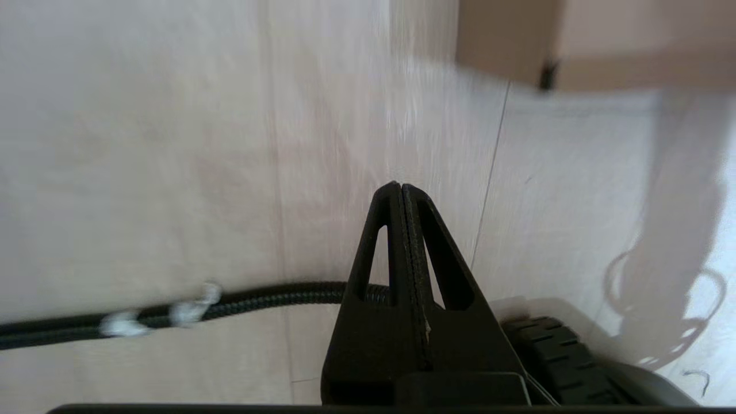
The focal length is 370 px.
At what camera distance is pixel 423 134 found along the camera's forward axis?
0.34 meters

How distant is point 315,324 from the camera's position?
0.40 m

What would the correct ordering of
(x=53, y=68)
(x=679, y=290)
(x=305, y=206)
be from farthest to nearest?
(x=679, y=290), (x=305, y=206), (x=53, y=68)

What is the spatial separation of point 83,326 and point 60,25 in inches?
9.99

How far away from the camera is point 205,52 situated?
0.888 ft

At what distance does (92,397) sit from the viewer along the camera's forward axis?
37.4 centimetres

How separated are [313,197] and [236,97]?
10.7 cm

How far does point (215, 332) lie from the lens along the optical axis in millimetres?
379

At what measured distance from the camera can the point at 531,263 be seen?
1.428 ft

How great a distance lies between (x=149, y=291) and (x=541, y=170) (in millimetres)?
400

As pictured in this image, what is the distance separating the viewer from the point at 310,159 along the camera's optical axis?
1.069 feet

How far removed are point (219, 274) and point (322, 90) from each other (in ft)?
0.65

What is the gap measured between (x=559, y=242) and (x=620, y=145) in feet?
0.40

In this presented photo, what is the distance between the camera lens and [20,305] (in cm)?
32.7

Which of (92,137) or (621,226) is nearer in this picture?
(92,137)

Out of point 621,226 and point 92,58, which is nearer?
point 92,58

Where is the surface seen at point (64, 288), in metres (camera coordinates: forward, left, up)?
(0.325, 0.270, -0.068)

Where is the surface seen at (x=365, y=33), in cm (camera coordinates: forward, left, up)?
(29.2, 0.3, 14.1)

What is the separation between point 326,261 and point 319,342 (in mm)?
106

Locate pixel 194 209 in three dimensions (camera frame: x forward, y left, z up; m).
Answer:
(0.320, 0.151, 0.002)

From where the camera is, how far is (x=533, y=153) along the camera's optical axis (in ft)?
1.21

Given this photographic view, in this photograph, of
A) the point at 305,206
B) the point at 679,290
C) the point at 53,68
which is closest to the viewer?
the point at 53,68
